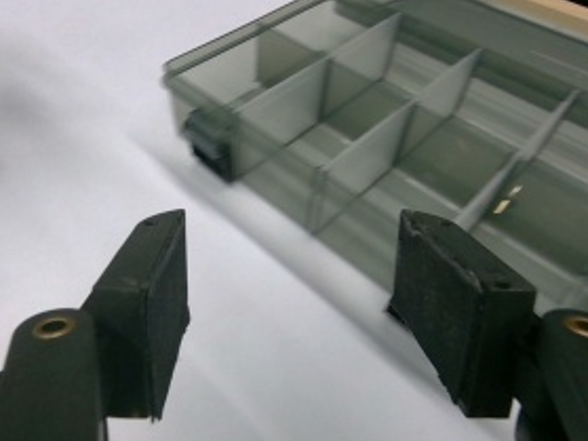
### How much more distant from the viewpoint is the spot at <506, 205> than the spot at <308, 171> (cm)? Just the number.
2.7

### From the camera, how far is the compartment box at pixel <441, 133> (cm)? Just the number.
20.5

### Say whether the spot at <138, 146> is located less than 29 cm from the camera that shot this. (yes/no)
yes

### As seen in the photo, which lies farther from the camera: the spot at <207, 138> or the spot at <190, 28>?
spot at <190, 28>

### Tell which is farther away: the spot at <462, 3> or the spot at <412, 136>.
spot at <462, 3>

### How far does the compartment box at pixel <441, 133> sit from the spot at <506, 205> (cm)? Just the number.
4.1

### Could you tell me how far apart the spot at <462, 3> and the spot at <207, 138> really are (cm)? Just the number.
25.3

